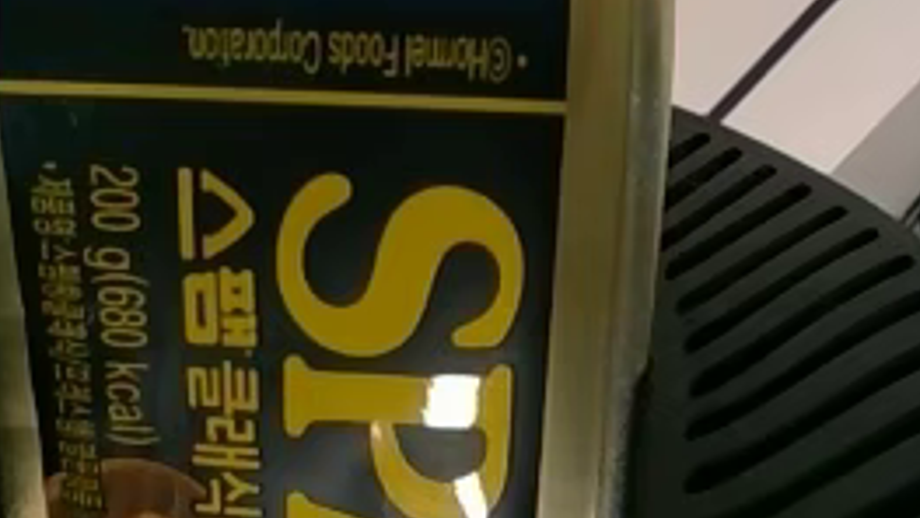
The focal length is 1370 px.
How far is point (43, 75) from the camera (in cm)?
9.1
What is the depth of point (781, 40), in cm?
63.2
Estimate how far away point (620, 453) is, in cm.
9.7
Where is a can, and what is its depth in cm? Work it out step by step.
Position in the image: (295, 355)
Endpoints: (8, 372), (634, 372)
Size in pixels = 634 − 8 = 626 px
Real size ≈ 4.5 cm
Depth = focal length × real size ÷ size in pixels = 1370 × 4.5 ÷ 626 = 9.8 cm
